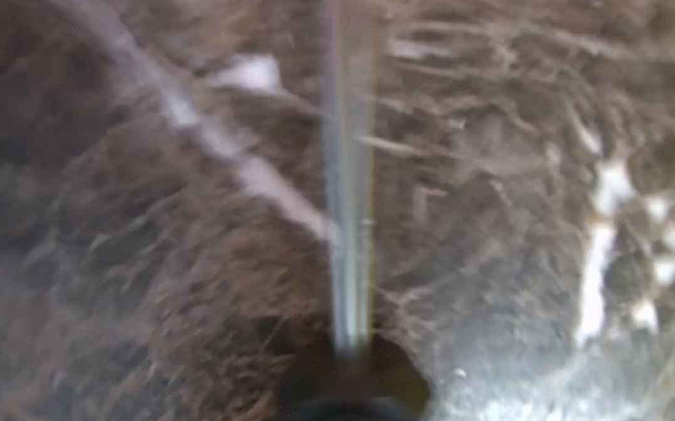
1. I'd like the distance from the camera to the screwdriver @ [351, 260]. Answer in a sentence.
The screwdriver @ [351, 260] appears at a camera distance of 3 inches.
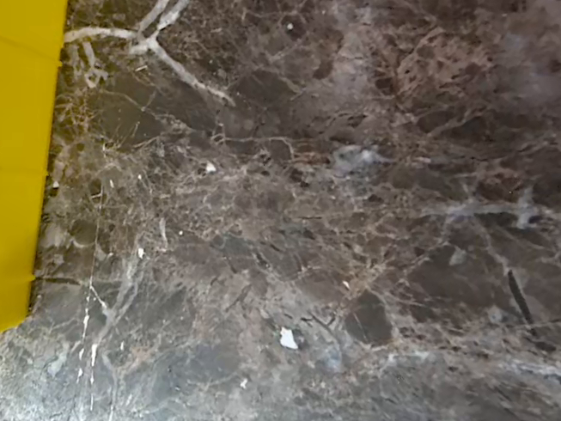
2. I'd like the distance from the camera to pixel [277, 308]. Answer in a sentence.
Pixel [277, 308] appears at a camera distance of 9 inches.
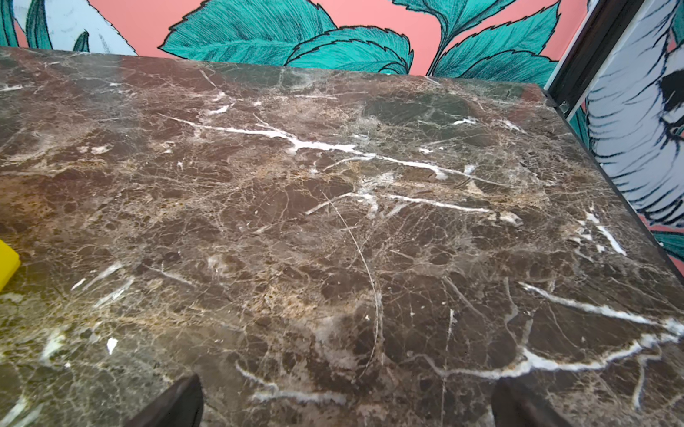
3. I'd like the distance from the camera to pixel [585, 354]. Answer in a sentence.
Pixel [585, 354] appears at a camera distance of 7 inches.
